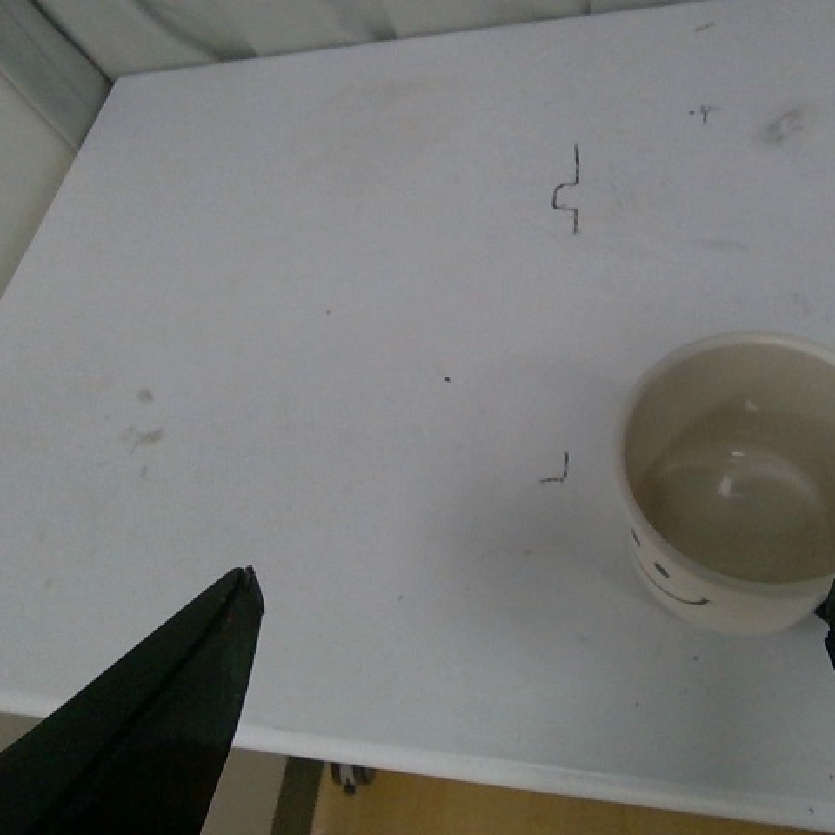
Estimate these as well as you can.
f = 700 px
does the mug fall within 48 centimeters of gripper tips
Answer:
Yes.
